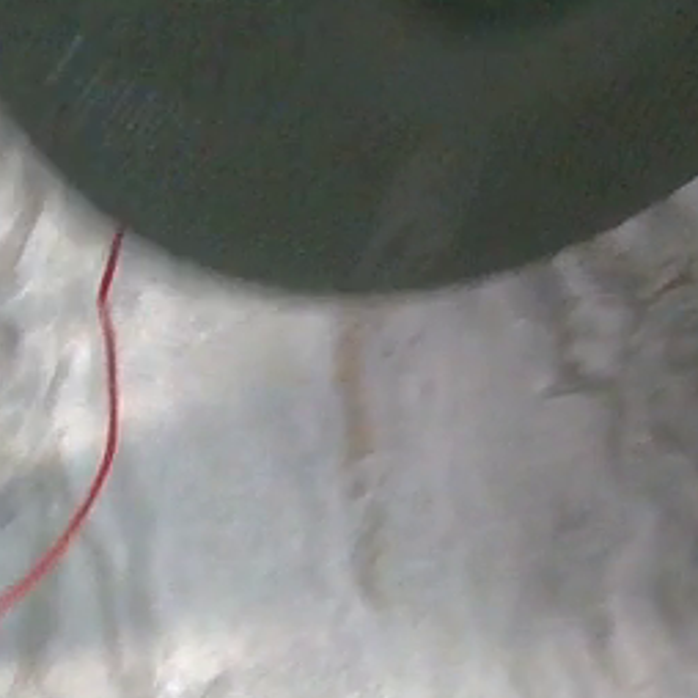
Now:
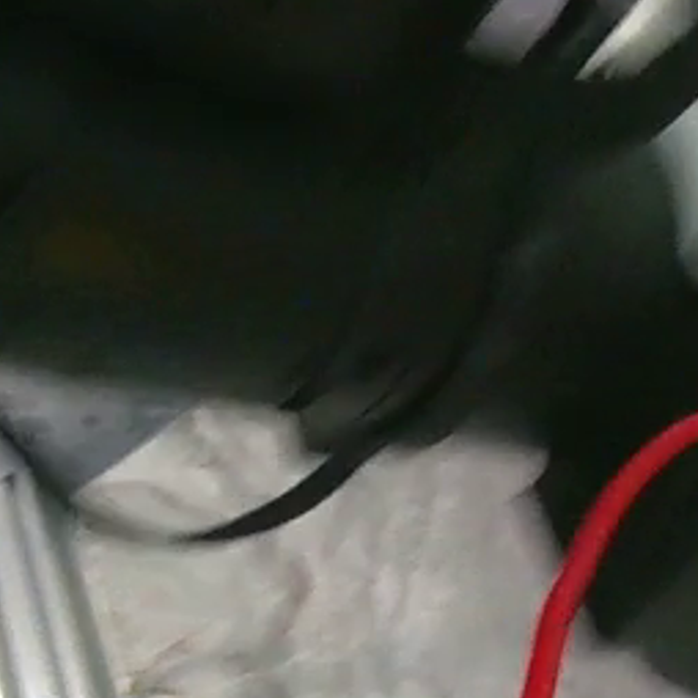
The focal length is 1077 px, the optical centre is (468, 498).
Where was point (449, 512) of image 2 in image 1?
hidden
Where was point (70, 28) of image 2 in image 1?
out of view
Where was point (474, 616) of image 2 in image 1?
hidden
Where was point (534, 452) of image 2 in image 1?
moved
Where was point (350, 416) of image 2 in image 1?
moved
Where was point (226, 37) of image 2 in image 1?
moved
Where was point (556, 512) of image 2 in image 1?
moved
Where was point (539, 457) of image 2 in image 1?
moved
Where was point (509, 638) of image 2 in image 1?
hidden
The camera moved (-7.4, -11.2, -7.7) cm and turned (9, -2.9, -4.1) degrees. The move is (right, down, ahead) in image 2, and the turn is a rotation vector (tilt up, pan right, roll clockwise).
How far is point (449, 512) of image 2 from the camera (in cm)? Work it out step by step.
In image 1: hidden, so can't triangulate
Depth by eye ≈ 55.8 cm
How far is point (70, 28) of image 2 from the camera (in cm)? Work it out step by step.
In image 1: out of view, so can't triangulate
Depth by eye ≈ 9.4 cm
